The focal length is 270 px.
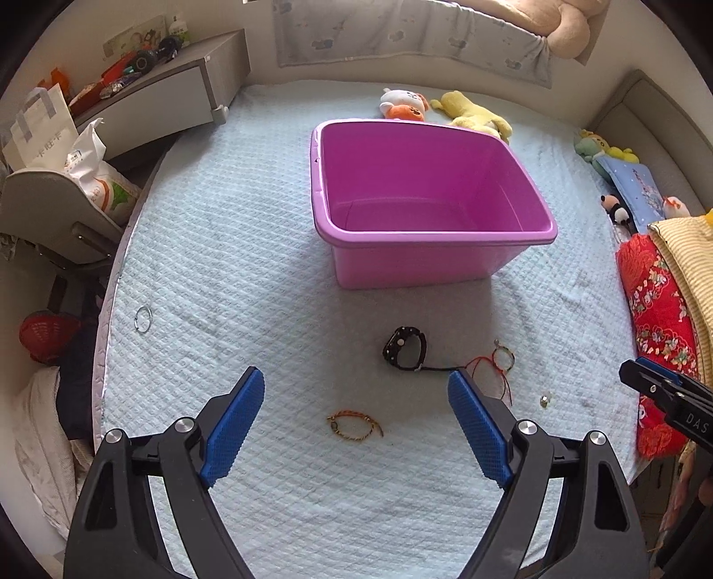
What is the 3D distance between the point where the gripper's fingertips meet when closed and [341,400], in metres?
0.29

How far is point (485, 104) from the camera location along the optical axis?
2.649 ft

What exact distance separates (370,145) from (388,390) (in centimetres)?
40.7

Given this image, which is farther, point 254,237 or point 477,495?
point 254,237

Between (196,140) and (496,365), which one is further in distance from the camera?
(196,140)

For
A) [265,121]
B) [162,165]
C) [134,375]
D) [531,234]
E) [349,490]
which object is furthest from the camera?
[265,121]

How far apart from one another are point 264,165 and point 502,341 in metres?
0.64

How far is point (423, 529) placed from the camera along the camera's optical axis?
0.31m

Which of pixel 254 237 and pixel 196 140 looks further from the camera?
pixel 196 140

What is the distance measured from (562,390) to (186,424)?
0.60 m

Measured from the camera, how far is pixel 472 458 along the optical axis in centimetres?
36.6

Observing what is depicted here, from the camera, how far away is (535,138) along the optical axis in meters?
0.76

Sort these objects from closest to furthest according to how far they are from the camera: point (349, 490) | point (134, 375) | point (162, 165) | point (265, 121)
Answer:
point (349, 490)
point (134, 375)
point (162, 165)
point (265, 121)

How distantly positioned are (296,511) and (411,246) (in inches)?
16.13

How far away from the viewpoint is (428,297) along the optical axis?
47.0 cm

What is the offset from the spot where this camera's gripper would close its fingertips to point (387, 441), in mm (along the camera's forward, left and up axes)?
(241, -46, -181)

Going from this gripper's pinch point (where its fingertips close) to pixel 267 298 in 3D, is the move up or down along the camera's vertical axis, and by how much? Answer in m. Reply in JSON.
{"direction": "up", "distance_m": 0.034}

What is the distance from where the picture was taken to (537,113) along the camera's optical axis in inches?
33.91

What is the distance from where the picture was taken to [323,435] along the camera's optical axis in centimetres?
37.0

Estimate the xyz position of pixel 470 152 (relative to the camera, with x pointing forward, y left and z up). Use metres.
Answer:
(0.443, -0.221, 0.281)

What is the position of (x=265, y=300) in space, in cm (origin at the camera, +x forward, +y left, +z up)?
(44.6, 15.4, -0.4)

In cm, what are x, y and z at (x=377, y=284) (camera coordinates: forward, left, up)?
(44.6, -3.4, 2.3)

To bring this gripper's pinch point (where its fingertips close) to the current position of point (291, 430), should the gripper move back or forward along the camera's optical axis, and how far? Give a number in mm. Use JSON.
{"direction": "forward", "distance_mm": 238}

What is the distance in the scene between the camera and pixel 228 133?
0.63 metres

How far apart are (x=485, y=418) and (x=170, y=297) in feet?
1.75

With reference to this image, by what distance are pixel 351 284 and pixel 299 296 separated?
9.1cm

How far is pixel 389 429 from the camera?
38.0 cm
